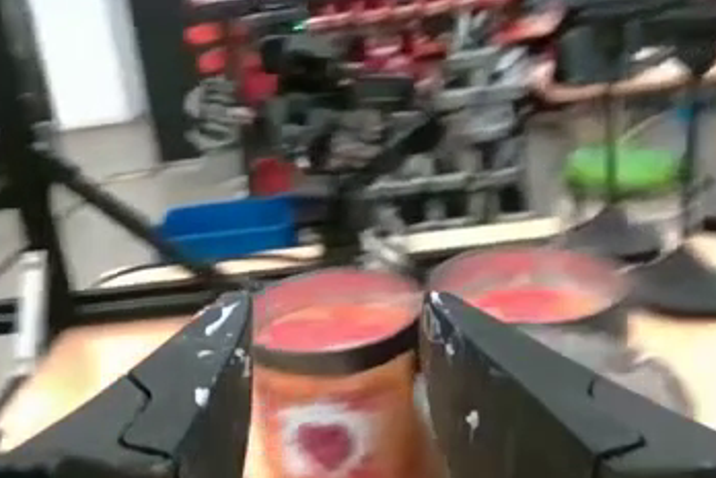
forward reach from fingertips to the orange-topped jar at (336, 314) (inches) ... 5.9
side offset from the gripper to the orange-topped jar at (336, 314) (inches; use signs: + is left) ... -0.7
